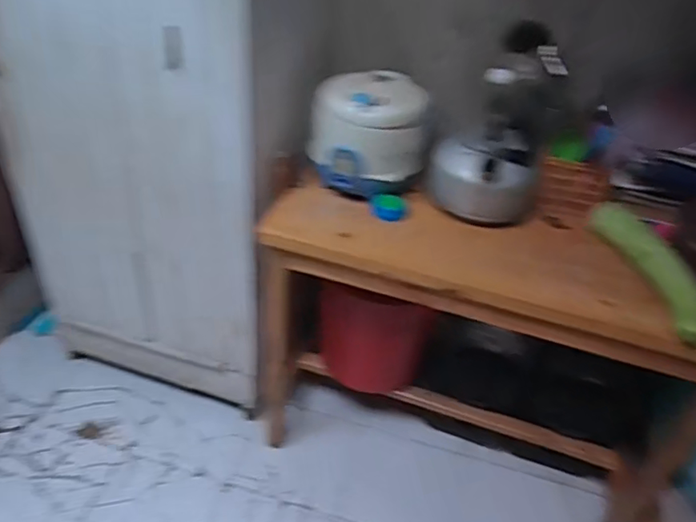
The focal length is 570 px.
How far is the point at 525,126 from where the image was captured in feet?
4.449

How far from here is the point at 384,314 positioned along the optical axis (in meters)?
1.588

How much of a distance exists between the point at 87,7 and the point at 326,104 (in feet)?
1.678

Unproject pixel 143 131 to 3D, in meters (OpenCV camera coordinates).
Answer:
(-0.422, -0.267, 1.186)

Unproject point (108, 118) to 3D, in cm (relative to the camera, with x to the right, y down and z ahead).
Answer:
(-51.0, -30.4, 122.2)

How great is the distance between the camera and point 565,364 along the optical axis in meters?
1.518

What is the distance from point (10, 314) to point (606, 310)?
178.8cm

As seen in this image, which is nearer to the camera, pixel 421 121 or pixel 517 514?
pixel 421 121

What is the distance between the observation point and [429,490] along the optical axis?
5.455 ft

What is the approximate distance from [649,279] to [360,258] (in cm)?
58.9

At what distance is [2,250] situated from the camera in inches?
72.00

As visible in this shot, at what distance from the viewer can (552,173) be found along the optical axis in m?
1.350

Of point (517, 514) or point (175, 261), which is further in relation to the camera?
point (517, 514)

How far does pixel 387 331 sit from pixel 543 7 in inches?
35.07

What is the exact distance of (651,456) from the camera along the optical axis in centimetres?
147.1

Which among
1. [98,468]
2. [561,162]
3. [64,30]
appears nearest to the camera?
[64,30]

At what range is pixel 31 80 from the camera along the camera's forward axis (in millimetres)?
1298

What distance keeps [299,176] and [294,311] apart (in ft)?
1.667

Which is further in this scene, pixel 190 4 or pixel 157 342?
pixel 157 342

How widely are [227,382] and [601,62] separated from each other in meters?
1.268

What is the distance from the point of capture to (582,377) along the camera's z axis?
4.973 feet

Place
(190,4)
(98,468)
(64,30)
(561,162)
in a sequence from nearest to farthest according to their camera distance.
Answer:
(190,4) < (64,30) < (561,162) < (98,468)

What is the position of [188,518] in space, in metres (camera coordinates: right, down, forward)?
(-0.415, 0.671, 1.496)
